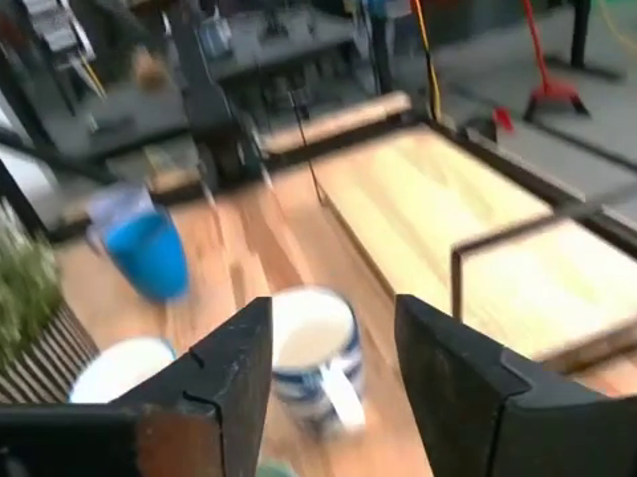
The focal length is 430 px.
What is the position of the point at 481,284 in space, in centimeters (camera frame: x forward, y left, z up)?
(40.4, -14.9, -4.2)

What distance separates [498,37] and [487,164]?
393.0 centimetres

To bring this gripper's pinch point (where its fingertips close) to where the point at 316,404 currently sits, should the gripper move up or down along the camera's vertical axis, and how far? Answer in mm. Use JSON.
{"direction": "down", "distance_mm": 100}

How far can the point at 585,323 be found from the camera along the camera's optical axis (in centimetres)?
34.6

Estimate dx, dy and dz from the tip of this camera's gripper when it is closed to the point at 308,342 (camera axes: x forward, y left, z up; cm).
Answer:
(22.0, 1.3, -6.1)

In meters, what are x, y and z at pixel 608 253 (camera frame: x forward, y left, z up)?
(0.401, -0.263, -0.014)

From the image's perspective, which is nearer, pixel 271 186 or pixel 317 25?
pixel 271 186

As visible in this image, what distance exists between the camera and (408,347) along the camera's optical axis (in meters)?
0.096

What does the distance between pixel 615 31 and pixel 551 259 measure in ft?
12.972

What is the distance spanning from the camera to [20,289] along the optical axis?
33.8cm

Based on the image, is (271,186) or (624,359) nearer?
(624,359)

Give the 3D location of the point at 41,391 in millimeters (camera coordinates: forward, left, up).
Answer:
(364, 244, -135)

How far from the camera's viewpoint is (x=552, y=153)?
2302 mm

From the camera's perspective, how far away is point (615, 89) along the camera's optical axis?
272.2 cm

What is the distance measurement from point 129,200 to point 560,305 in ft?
1.764

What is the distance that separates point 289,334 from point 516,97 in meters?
3.027

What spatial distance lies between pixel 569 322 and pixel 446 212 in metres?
0.190

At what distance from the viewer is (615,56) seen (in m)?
3.121

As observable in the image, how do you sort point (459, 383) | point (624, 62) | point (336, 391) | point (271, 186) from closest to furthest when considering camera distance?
point (459, 383), point (336, 391), point (271, 186), point (624, 62)

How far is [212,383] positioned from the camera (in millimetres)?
62

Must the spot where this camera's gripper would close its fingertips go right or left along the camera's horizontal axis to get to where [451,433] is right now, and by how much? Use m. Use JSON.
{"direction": "right", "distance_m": 0.019}

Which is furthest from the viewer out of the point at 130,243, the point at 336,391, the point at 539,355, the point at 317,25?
the point at 317,25

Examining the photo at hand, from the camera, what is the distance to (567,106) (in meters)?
2.673

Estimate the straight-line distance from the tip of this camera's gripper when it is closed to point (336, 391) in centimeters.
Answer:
20.4

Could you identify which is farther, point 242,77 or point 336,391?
point 242,77

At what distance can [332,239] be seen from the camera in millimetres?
590

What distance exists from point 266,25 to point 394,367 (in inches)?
42.87
